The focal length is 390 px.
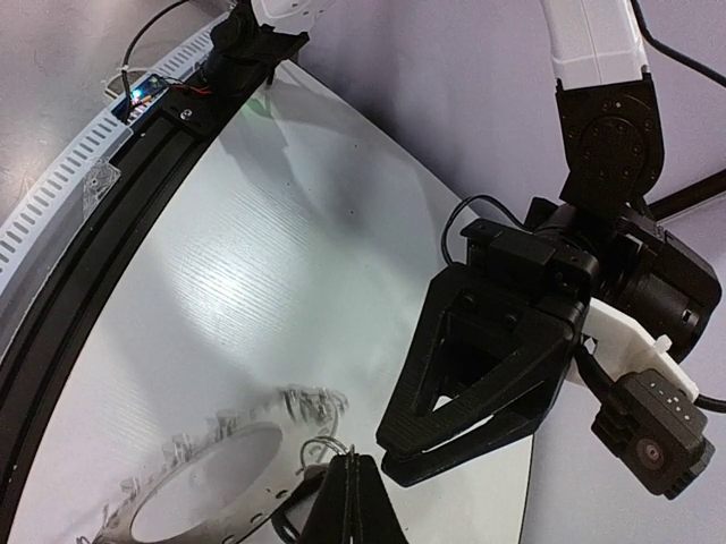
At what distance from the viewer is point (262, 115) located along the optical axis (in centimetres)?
48.4

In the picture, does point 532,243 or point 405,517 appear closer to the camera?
point 532,243

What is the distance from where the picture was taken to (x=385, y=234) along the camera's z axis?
550 millimetres

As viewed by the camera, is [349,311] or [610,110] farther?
[349,311]

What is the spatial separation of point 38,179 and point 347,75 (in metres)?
0.498

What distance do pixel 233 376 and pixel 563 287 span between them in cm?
30.5

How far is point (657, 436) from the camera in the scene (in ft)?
0.348

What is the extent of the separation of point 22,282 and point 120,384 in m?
0.127

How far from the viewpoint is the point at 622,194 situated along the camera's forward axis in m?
0.163

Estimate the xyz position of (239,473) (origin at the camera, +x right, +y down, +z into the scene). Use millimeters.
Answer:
(-106, 187, 321)

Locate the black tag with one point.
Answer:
[284,524]

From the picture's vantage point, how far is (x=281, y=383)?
1.248 feet

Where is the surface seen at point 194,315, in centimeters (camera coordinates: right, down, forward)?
(-15.1, 4.1, 34.8)

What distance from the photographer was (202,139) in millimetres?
414

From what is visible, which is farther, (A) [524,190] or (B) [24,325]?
(A) [524,190]

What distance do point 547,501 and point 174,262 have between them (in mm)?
710

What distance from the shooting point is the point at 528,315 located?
5.54 inches

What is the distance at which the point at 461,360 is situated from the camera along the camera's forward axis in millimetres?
167
